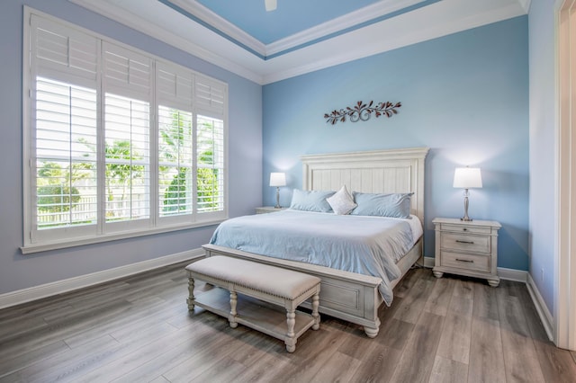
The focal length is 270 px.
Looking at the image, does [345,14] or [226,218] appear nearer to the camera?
[345,14]

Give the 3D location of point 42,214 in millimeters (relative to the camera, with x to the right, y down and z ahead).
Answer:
(-2516, 235, 2809)

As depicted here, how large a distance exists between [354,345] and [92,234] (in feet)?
10.1

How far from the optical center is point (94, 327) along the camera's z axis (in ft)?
7.48

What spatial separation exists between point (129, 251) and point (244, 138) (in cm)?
278

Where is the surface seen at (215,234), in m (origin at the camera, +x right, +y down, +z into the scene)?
(-0.88, 0.52, 3.31)

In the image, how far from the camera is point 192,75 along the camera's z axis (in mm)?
4254

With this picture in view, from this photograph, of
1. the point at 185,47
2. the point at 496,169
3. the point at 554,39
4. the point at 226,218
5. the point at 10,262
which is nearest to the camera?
the point at 554,39

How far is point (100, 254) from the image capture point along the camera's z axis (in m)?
3.27

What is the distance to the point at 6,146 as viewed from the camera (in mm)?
2617

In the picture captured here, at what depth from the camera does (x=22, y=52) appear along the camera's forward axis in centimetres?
268

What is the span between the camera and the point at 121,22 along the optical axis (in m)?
3.37

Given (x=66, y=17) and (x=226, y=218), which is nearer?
(x=66, y=17)

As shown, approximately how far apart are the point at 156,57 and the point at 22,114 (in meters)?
1.72

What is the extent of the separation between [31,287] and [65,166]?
1265 mm

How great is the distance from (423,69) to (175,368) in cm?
446

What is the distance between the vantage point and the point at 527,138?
3279mm

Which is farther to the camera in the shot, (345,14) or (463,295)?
(345,14)

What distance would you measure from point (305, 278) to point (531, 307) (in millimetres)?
2253

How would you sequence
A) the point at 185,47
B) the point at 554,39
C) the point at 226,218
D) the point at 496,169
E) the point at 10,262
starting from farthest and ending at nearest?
the point at 226,218
the point at 185,47
the point at 496,169
the point at 10,262
the point at 554,39

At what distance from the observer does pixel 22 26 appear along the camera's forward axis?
269cm

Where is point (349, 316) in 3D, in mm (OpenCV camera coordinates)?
(505, 1028, 2240)

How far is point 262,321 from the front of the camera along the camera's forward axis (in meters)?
2.21
